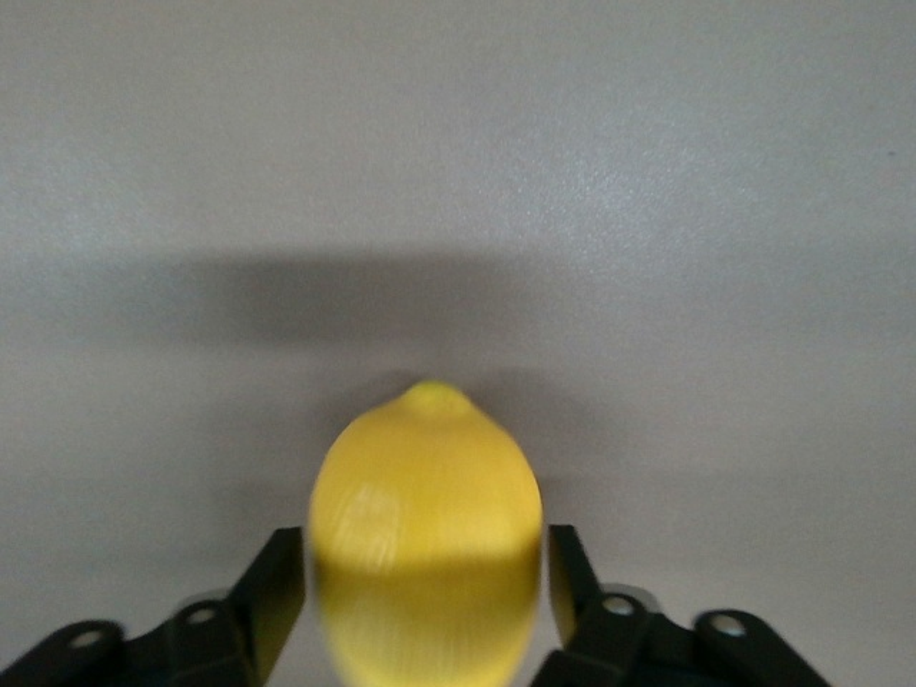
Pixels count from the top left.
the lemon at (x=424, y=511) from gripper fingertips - 3.1 centimetres.
